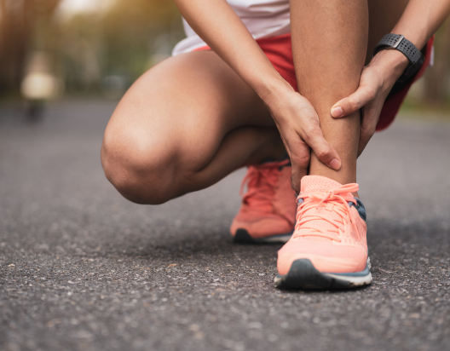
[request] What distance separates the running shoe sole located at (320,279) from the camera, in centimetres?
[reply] 85.6
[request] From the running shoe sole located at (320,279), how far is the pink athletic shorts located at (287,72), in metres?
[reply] 0.348
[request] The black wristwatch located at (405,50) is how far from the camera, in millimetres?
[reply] 955
